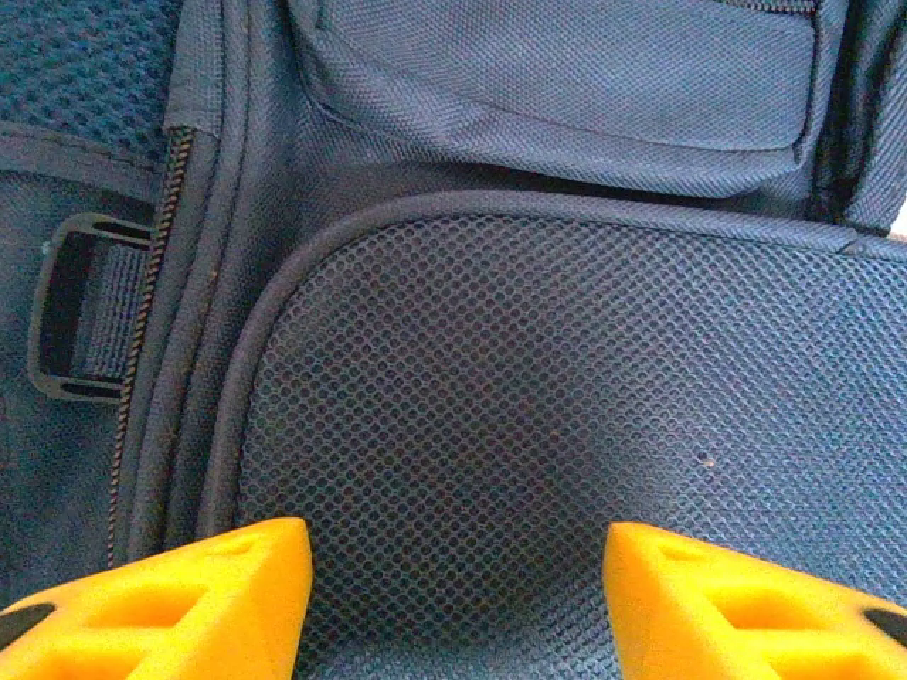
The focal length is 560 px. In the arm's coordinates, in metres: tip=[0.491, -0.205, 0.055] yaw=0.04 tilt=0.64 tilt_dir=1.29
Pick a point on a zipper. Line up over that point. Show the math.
Zipper: at (180, 138)
Going straight down, the gripper lands at: (451, 539)
Error right in the picture: about -0.049 m
Error up in the picture: about 0.070 m
Picture right, in the arm's axes = (cos(yaw), sin(yaw)) = (cos(0.04), sin(0.04)) = (0.999, 0.040)
Picture up, in the arm's axes = (-sin(yaw), cos(yaw)) = (-0.040, 0.999)
Move = error right * picture right + error up * picture up = -0.049 * (0.999, 0.040) + 0.070 * (-0.040, 0.999) = (-0.052, 0.068) m
Goal = tip + move = (0.491, -0.205) + (-0.052, 0.068) = (0.439, -0.137) m
Length of the move = sqrt((-0.052)^2 + 0.068^2) = 0.086 m
Lined up before the move (within 0.02 m)? 0.086 >= 0.02, so no
